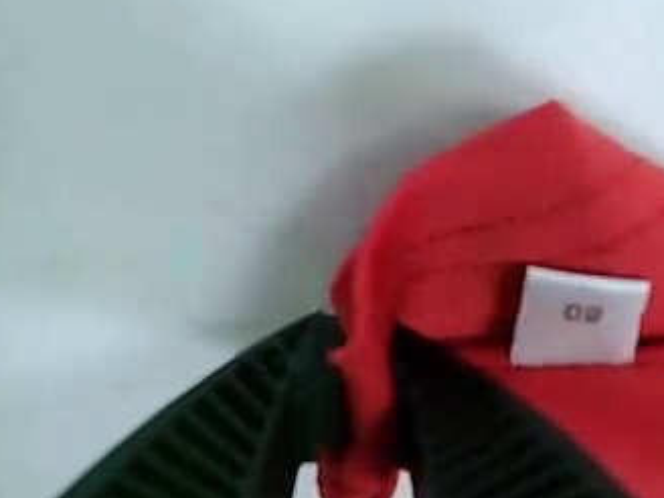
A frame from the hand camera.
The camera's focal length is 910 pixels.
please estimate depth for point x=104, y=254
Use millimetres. 123
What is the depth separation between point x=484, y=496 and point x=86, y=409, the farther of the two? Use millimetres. 41
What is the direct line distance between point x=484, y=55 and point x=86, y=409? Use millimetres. 76
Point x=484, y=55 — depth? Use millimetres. 108
